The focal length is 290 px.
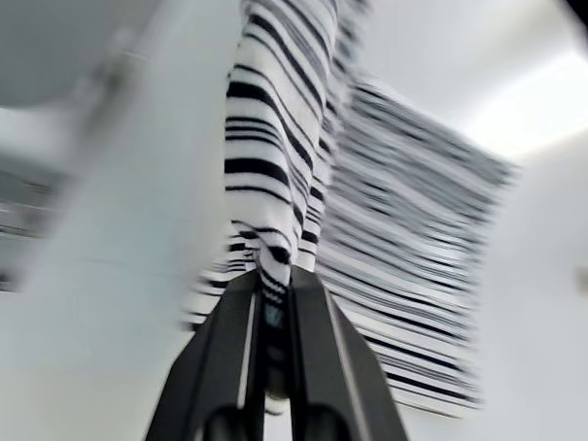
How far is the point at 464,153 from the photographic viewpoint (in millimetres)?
309

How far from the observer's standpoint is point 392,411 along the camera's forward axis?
5.5cm

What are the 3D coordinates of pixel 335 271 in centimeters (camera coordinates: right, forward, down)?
(3.1, 21.8, 3.8)

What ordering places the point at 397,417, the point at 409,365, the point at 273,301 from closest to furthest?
the point at 397,417 < the point at 273,301 < the point at 409,365

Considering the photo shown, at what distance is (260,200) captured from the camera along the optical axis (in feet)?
0.256

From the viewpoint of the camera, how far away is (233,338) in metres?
0.063

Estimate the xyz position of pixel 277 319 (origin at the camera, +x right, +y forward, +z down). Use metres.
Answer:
(-0.004, 0.073, 0.025)

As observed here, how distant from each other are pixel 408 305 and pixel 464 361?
0.068 meters

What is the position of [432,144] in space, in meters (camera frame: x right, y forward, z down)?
(0.133, 0.293, -0.073)

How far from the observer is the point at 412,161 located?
282mm

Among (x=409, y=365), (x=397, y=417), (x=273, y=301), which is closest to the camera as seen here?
(x=397, y=417)

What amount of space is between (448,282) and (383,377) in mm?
234

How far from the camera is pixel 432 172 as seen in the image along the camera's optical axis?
28.9 centimetres

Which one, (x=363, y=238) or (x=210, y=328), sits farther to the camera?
(x=363, y=238)

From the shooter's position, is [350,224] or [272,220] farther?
[350,224]

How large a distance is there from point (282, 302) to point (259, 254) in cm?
1.4

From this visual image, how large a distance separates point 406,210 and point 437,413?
163 mm

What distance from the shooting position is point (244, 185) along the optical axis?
78 mm

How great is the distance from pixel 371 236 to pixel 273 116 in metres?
0.173

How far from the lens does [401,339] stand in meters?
0.224

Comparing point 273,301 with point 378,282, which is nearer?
point 273,301

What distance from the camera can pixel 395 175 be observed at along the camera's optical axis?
10.70 inches

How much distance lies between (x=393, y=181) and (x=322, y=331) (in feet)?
0.752
